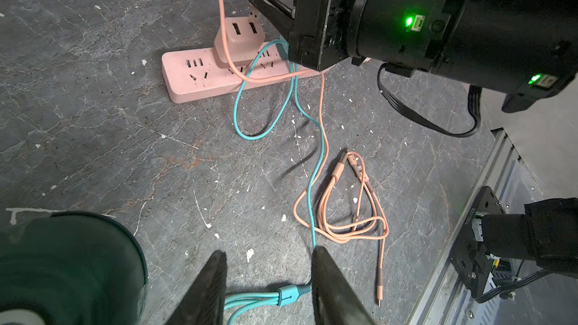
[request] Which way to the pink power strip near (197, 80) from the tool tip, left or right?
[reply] left
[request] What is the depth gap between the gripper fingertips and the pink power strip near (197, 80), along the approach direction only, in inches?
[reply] approximately 6.7 in
